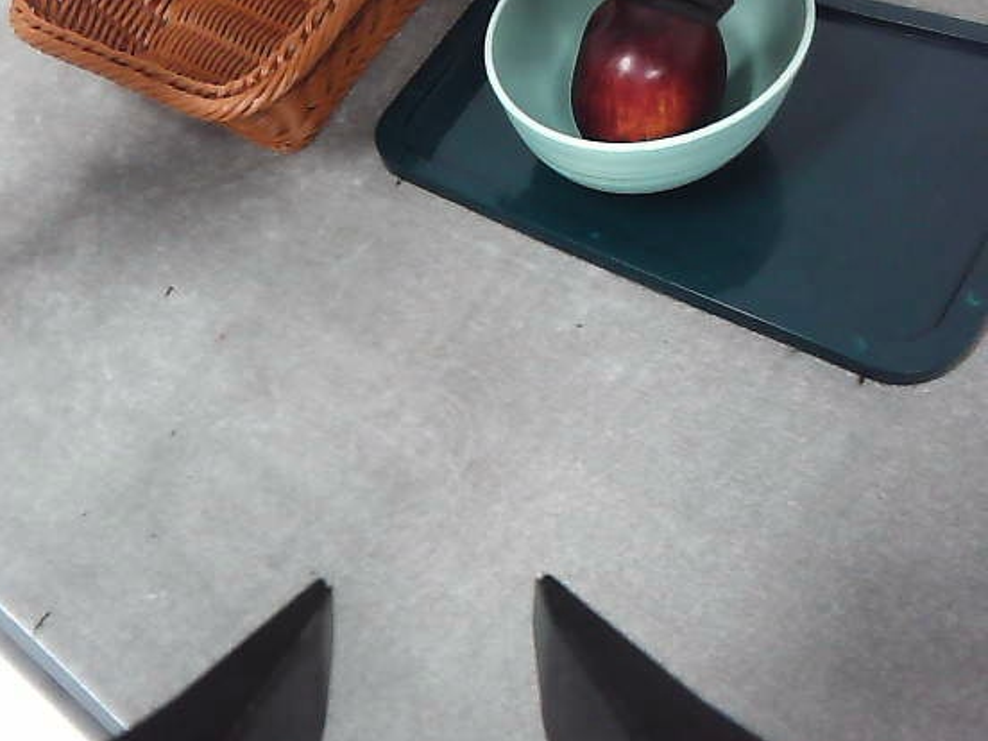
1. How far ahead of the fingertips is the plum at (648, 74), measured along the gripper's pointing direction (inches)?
about 8.7 in
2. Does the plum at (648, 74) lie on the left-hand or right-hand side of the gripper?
right
